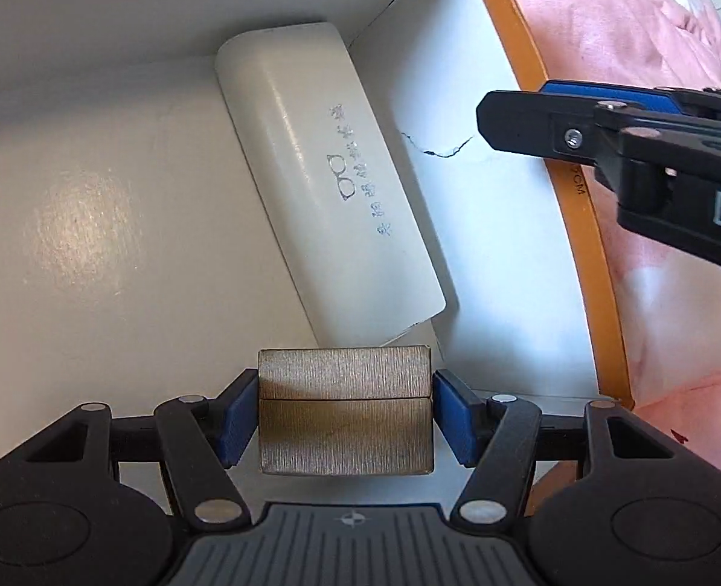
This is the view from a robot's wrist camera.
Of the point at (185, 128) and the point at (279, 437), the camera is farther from the point at (185, 128).
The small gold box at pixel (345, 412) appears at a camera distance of one hundred thirty-four millimetres.
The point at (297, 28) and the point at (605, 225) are one hundred eighty-one millimetres apart.
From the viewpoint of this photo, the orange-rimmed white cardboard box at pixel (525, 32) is one hundred forty-eight millimetres away.
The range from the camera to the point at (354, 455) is one hundred thirty-one millimetres.
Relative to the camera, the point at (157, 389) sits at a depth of one hundred seventy-three millimetres.
